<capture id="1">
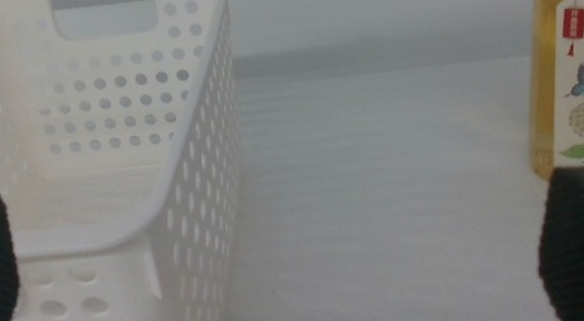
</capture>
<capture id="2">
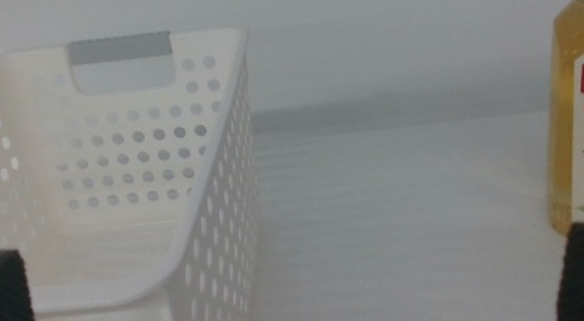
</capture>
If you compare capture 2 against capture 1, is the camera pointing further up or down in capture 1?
down
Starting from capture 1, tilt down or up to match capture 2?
up
